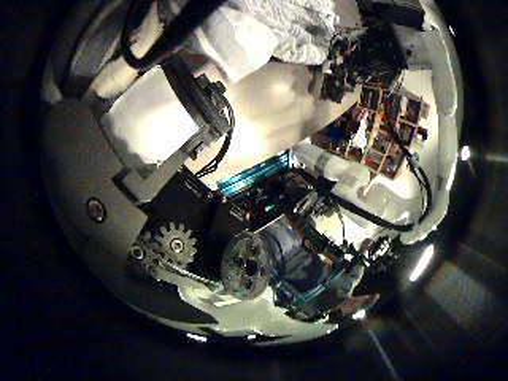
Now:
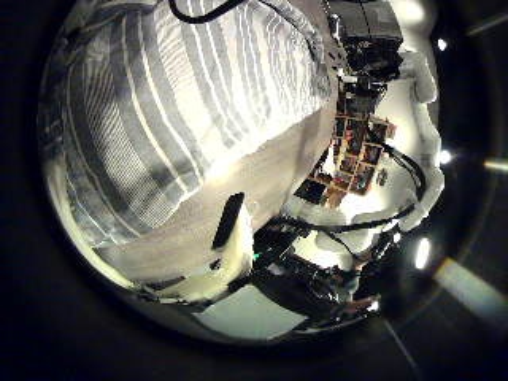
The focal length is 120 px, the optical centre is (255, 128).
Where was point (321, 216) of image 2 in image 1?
[340, 167]
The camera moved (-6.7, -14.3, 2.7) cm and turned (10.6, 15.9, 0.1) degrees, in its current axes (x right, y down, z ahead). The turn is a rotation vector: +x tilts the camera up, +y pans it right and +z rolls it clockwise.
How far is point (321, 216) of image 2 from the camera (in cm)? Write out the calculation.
In image 1: (340, 167)
Lens distortion: too large to triangulate
Depth ~ 36.8 cm
